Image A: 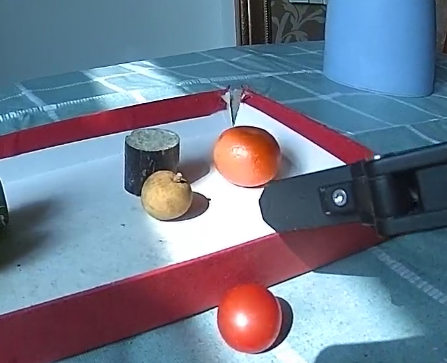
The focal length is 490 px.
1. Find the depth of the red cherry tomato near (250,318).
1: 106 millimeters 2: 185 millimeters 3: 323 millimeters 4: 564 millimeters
2
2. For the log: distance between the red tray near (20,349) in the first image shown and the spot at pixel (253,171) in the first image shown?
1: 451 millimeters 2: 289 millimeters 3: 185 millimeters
3
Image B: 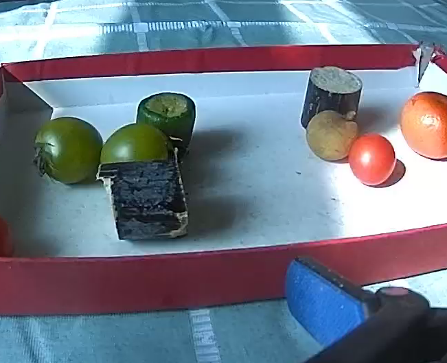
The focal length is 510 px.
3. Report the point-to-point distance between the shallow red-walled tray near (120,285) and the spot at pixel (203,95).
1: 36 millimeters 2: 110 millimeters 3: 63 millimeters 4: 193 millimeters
4
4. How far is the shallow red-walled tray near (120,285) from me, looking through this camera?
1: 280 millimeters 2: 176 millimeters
2
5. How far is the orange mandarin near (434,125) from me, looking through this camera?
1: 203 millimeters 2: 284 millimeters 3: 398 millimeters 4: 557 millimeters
2
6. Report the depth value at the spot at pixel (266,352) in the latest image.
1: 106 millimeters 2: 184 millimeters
2
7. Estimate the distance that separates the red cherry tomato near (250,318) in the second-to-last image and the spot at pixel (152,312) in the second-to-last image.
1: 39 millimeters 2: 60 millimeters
1
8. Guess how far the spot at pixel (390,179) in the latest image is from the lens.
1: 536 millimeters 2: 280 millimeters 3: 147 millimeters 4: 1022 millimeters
2
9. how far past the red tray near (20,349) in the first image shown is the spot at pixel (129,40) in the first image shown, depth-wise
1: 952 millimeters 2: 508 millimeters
1
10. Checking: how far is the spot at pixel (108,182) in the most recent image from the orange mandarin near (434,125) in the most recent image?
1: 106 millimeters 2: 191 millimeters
2
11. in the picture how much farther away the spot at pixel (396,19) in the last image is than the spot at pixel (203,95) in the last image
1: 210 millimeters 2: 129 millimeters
1
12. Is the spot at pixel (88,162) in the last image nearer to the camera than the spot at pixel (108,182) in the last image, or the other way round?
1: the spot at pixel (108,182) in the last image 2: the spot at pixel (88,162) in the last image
1
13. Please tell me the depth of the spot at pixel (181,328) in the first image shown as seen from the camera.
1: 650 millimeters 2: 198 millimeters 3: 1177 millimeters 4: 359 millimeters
2
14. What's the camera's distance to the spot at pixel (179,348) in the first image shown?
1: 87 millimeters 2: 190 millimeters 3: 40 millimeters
2
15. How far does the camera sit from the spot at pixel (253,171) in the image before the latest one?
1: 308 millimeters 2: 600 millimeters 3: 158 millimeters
1
